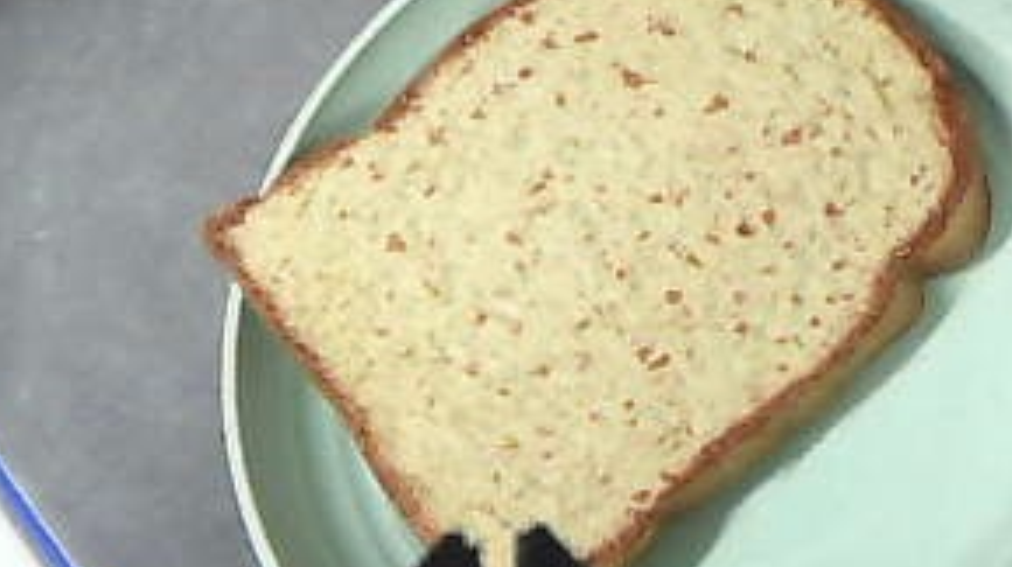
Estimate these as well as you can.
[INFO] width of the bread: 14 centimetres
